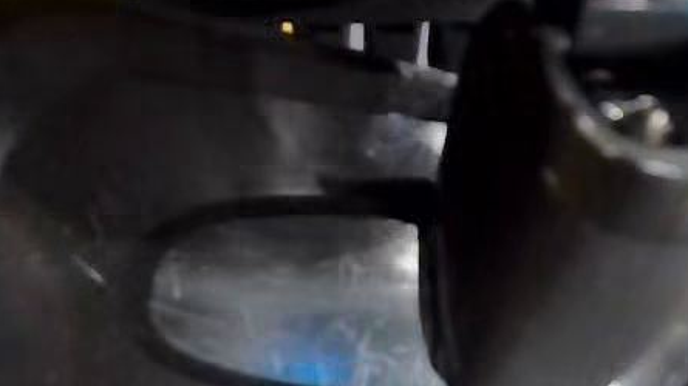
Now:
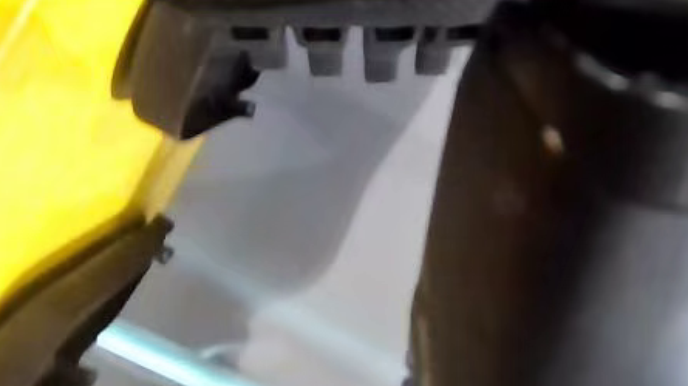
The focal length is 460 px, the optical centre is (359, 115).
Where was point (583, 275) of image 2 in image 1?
moved
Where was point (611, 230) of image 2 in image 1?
on the gripper
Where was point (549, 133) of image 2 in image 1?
on the gripper
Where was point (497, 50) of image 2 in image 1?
on the gripper
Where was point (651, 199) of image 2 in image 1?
on the gripper
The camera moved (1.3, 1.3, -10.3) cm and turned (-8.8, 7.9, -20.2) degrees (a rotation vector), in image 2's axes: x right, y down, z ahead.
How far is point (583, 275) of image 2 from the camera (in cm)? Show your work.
In image 1: it moved, so can't triangulate
Estimated depth ~ 5.1 cm
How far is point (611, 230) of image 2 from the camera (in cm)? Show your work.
In image 1: it moves with the camera, so can't triangulate
Estimated depth ~ 4.9 cm
